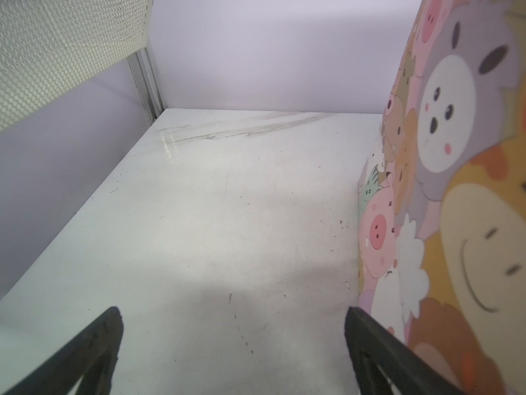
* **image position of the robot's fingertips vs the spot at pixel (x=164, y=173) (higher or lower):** lower
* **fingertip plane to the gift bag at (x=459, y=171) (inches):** 0.3
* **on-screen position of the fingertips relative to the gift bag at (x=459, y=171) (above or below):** below
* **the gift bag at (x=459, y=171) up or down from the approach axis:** up
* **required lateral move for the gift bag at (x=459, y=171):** right
